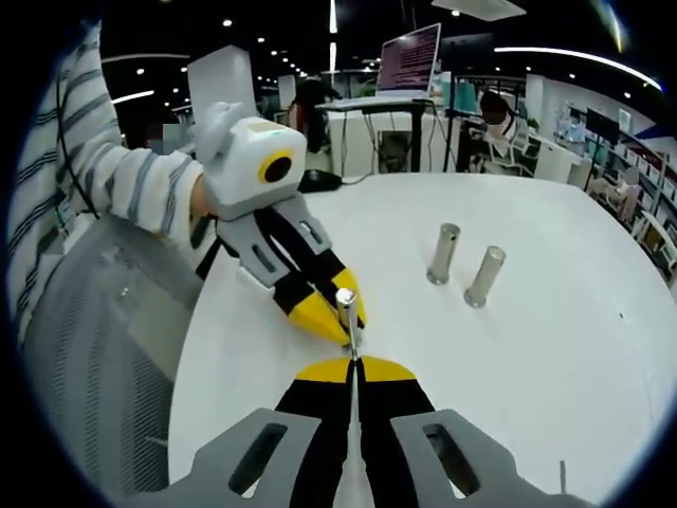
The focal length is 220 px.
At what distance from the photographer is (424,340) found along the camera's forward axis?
0.595 ft

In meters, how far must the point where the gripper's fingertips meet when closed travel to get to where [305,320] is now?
0.048

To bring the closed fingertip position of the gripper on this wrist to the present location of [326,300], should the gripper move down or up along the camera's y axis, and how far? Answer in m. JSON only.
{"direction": "up", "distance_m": 0.030}

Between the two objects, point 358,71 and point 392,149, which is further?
point 358,71

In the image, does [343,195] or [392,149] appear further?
[392,149]

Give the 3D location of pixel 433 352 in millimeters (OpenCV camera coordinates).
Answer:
(71, 81, 171)

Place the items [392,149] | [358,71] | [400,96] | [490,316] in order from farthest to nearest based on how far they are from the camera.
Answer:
[358,71] > [392,149] > [400,96] > [490,316]

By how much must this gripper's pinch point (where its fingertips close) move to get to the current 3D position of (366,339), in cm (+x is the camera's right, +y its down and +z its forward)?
(1.0, 0.9, 6.2)

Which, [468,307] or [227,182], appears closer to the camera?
[227,182]

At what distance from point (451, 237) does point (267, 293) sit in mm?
165

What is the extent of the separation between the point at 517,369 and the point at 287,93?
572.0 centimetres

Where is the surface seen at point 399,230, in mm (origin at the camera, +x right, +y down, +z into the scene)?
(70, -40, 310)

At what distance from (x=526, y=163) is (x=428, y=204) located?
140.44 inches

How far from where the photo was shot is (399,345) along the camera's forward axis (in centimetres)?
18.0

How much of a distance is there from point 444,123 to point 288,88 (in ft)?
14.005

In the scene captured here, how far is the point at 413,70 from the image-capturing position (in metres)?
0.445

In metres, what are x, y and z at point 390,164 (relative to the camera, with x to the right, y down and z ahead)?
(0.422, -0.972, 2.149)

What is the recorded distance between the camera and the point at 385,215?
0.342m

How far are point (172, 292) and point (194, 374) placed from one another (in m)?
0.108

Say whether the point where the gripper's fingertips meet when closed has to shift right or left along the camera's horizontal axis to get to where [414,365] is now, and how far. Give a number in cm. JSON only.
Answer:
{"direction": "right", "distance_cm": 4.9}

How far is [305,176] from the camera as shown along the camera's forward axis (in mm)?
434

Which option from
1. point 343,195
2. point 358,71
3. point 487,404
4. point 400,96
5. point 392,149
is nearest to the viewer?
point 487,404

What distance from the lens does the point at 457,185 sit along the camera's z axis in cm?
43.0

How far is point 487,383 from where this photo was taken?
0.140 meters

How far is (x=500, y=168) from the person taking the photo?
2058 millimetres

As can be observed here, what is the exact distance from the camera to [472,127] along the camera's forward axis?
1743 millimetres

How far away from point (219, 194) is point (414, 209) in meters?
0.300
